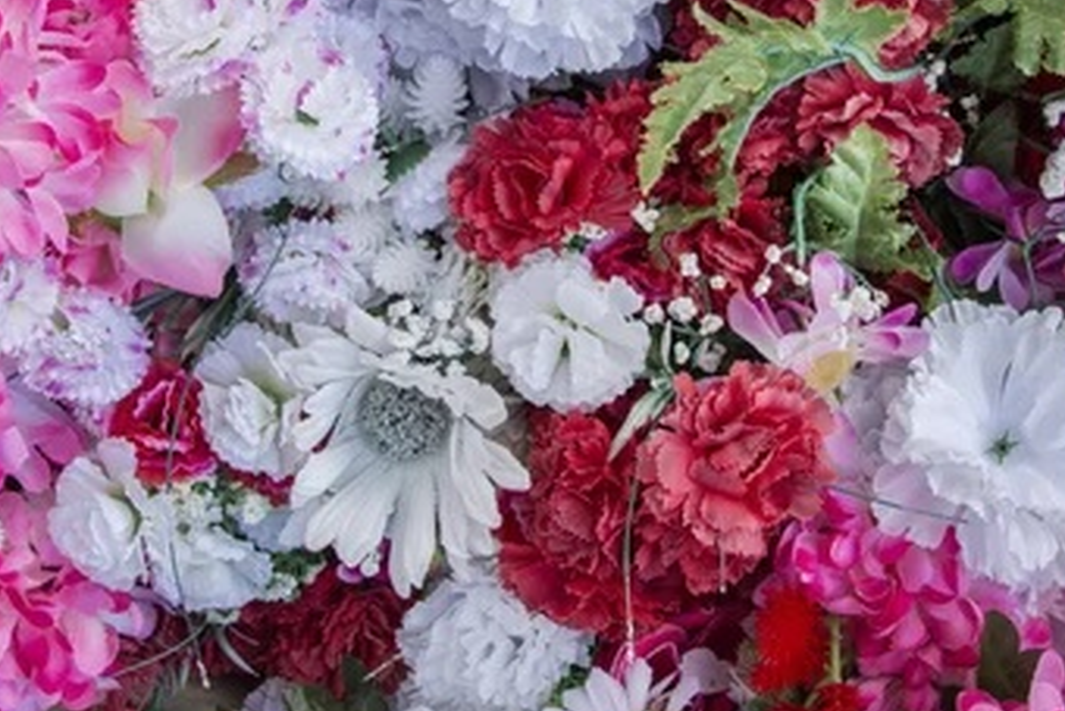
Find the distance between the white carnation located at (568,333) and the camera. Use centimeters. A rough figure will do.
73 centimeters.
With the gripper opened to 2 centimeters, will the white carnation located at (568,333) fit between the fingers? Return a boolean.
False
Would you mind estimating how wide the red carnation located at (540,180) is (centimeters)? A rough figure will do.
5 centimeters.
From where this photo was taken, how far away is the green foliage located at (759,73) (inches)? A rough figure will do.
27 inches.
